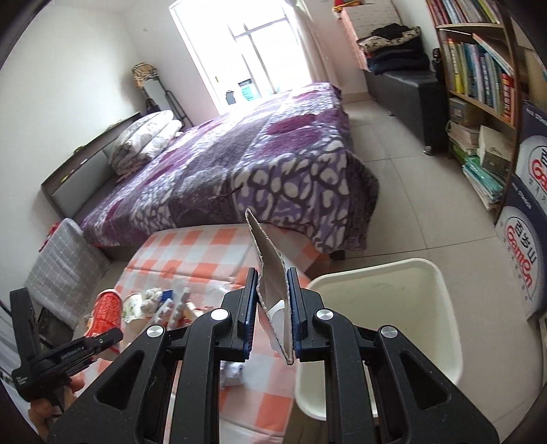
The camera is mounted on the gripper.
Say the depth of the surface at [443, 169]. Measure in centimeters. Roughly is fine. Roughly 74 centimeters.
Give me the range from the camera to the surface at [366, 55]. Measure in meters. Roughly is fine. About 1.08 meters.
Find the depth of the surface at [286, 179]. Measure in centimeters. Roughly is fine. 47 centimeters, roughly.
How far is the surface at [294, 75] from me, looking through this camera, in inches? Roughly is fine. That's 78 inches.
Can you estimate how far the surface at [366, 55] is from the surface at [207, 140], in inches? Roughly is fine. Close to 52 inches.
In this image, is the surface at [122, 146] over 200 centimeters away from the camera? No
